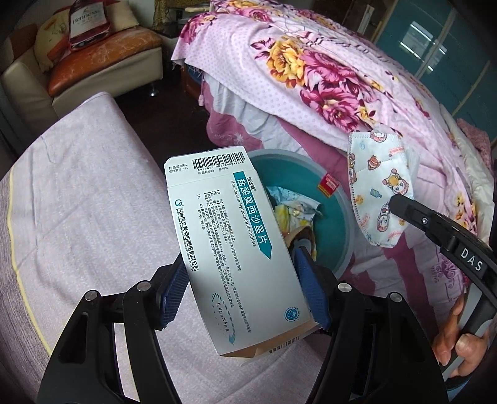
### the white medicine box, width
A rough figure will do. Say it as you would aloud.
Two inches

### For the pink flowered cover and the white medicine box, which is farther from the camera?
The pink flowered cover

